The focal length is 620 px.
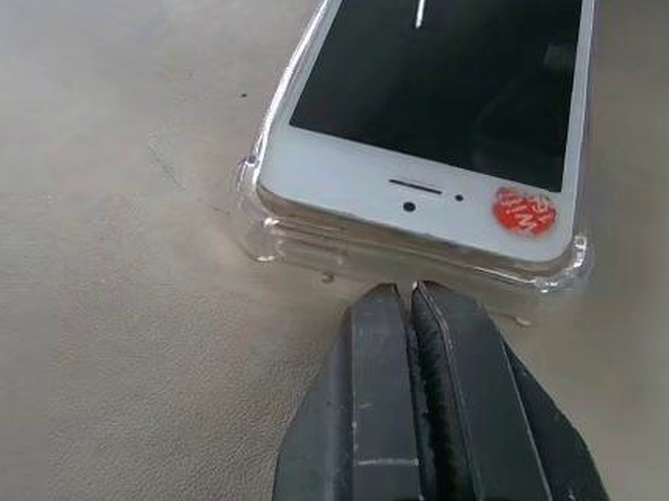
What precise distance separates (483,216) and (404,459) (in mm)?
55

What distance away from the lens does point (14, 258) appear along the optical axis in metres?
0.109

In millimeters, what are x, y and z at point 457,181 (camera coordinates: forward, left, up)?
(107, -21, 12)

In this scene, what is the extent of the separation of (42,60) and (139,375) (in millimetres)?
75

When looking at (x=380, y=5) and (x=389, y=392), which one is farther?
(x=380, y=5)

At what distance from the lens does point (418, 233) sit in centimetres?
10.2

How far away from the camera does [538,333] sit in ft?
0.363

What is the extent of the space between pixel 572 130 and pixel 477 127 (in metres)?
0.018

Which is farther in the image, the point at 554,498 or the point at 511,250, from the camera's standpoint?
the point at 511,250

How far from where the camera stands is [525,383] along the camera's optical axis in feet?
0.220

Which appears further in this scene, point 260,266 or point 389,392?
point 260,266

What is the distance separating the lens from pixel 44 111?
0.411 ft

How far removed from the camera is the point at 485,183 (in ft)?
0.354

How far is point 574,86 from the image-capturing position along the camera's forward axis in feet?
0.394

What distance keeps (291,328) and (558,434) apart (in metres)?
0.052

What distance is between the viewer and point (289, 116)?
0.359 ft

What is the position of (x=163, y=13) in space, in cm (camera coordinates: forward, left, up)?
(14.3, 3.9, 5.4)

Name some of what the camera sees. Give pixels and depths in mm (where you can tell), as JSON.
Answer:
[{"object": "red sticker", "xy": [524, 213], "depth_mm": 106}, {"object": "clear plastic phone case", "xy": [258, 195]}]
